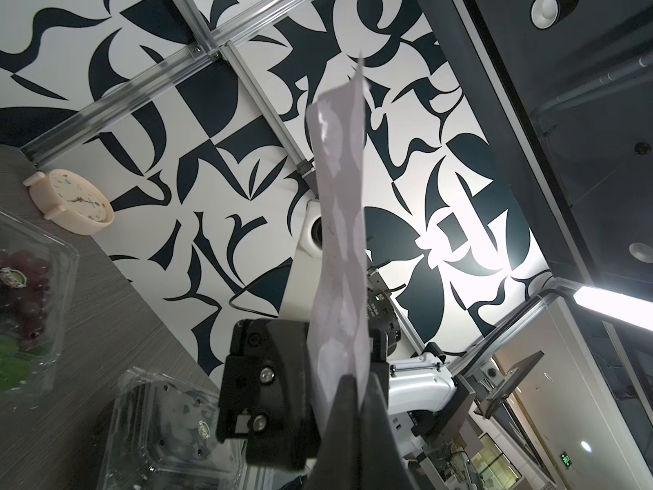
Quick one: depth of the spot at pixel (x=201, y=292)? Report lengths in millimetres. Return JSON.
Answer:
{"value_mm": 719}
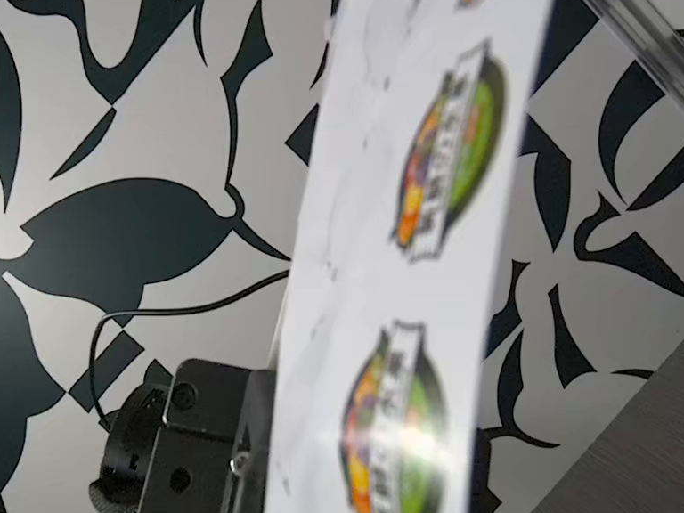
Quick one: depth of the spot at pixel (x=272, y=277)? Report lengths in millimetres. Return JSON.
Answer:
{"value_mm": 684}
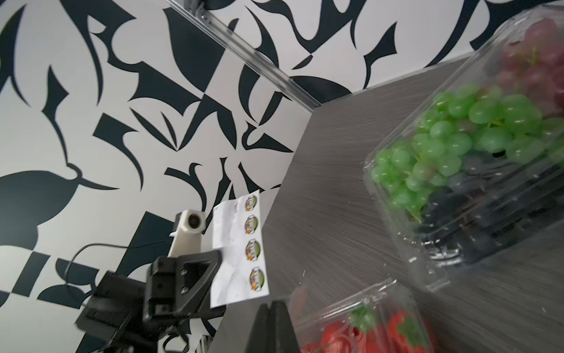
Quick one: depth of the spot at pixel (x=306, y=222)? Report lengths in millimetres. Return JSON.
Answer:
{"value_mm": 478}
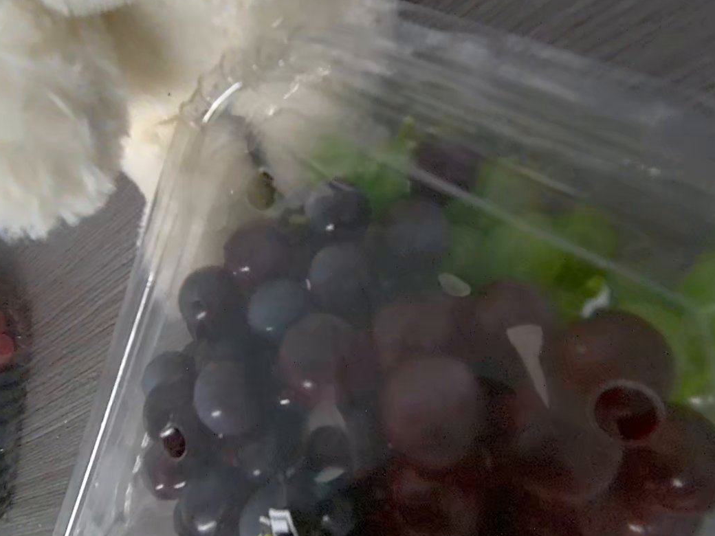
Quick one: depth of the spot at pixel (x=124, y=42)? Report lengths in millimetres. Return JSON.
Answer:
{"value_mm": 118}
